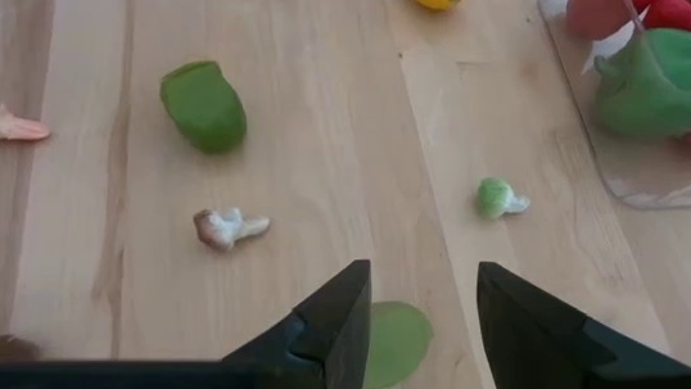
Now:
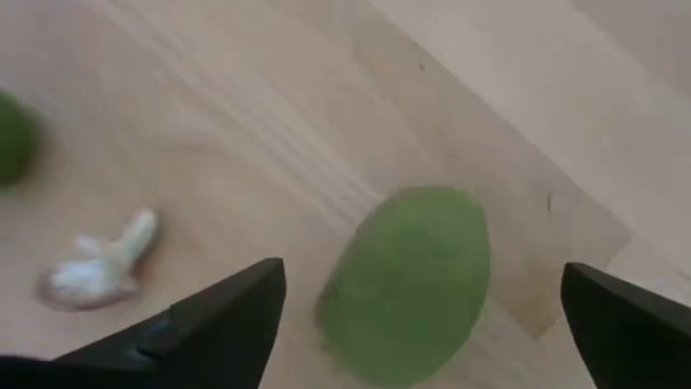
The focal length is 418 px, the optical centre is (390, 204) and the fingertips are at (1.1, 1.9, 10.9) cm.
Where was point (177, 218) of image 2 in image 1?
[275, 232]
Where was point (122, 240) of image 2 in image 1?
[248, 223]
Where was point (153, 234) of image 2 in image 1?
[261, 231]
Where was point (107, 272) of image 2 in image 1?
[233, 233]
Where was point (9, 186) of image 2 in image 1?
[213, 155]
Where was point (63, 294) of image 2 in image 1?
[208, 227]
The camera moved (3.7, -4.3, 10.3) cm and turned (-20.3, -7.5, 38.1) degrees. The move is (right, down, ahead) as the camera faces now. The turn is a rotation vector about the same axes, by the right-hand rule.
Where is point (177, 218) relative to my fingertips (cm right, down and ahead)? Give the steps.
In image 1: (275, 232)
Lens distortion: small
Without the rotation = (275, 232) rotated by (20.3, 7.5, -38.1) degrees = (321, 141)
Disparity in x = 321 − 177 = 144 px
Pixels from centre = 321 − 390 = -69 px
Depth = (focal length × move right − pixels from centre × move ahead) ÷ disparity = (418 × 3.7 − (-69) × 10.3) ÷ 144 = (1546.6 − (-710.7)) ÷ 144 = 2257.3 ÷ 144 = 15.7 cm
Right of the camera = (x − centre x) × depth ÷ focal length = (177 − 390) × 15.7 ÷ 418 = -8.0 cm
Down from the camera = (y − centre y) × depth ÷ focal length = (218 − 204) × 15.7 ÷ 418 = 0.5 cm
Offset = (right, down, depth) − fingertips = (-8.0, 0.5, 15.7) − (1.1, 1.9, 10.9) = (-9.1, -1.4, 4.8) cm
Would closing now pinch that exact spot? no
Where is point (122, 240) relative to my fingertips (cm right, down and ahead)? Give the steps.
In image 1: (248, 223)
Lens distortion: small
Without the rotation = (248, 223) rotated by (20.3, 7.5, -38.1) degrees = (296, 150)
Disparity in x = 296 − 122 = 174 px
Pixels from centre = 296 − 390 = -94 px
Depth = (focal length × move right − pixels from centre × move ahead) ÷ disparity = (418 × 3.7 − (-94) × 10.3) ÷ 174 = (1546.6 − (-968.2)) ÷ 174 = 2514.8 ÷ 174 = 14.5 cm
Right of the camera = (x − centre x) × depth ÷ focal length = (122 − 390) × 14.5 ÷ 418 = -9.3 cm
Down from the camera = (y − centre y) × depth ÷ focal length = (240 − 204) × 14.5 ÷ 418 = 1.2 cm
Offset = (right, down, depth) − fingertips = (-9.3, 1.2, 14.5) − (1.1, 1.9, 10.9) = (-10.4, -0.7, 3.6) cm
Would closing now pinch that exact spot? no
